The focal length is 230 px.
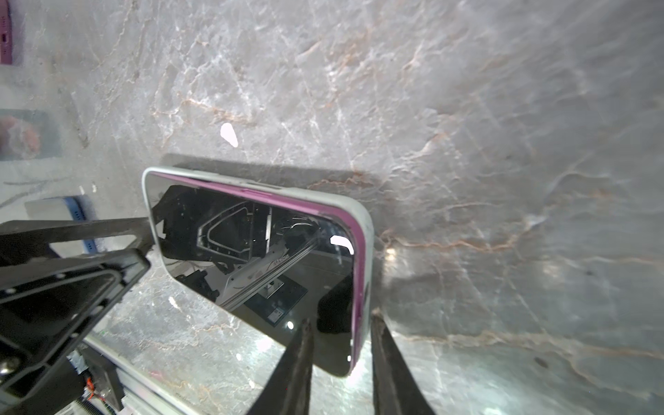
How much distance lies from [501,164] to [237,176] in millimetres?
117

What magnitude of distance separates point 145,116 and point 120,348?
30.4 centimetres

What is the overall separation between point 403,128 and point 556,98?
41 millimetres

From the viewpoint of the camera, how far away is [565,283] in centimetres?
7.2

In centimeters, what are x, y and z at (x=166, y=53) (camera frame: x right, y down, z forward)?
(-9.5, -7.4, 12.7)

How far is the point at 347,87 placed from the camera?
8.8cm

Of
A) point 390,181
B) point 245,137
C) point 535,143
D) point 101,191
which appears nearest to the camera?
point 535,143

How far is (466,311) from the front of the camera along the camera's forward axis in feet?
0.287

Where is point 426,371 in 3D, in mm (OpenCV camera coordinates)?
(37, 70, 101)

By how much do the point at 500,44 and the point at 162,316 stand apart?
289 millimetres

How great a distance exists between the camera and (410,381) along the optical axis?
6.4cm

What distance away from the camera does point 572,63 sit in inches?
2.37

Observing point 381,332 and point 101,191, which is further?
point 101,191

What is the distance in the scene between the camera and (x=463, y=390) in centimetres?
9.6

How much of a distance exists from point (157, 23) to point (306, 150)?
0.361 ft

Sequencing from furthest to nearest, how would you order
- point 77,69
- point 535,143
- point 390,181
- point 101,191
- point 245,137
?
1. point 101,191
2. point 77,69
3. point 245,137
4. point 390,181
5. point 535,143

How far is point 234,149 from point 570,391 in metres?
0.162

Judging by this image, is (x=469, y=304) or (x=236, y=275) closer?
(x=469, y=304)

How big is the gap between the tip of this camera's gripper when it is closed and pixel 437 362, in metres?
0.043

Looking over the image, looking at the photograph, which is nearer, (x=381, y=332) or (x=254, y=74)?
(x=381, y=332)

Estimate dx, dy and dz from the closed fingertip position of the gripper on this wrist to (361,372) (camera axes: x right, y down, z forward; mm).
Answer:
(12, 32, 24)

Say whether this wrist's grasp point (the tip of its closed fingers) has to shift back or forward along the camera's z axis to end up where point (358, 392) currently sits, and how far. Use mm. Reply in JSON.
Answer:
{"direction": "forward", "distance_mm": 28}

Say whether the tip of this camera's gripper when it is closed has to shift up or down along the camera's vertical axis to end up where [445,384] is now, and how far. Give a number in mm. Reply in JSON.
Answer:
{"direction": "down", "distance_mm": 22}

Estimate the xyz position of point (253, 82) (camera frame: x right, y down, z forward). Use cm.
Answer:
(-4.0, -4.9, 10.6)

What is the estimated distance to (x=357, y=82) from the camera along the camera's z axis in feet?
0.281

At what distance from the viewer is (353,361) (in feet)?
0.311

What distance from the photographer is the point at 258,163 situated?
0.381ft
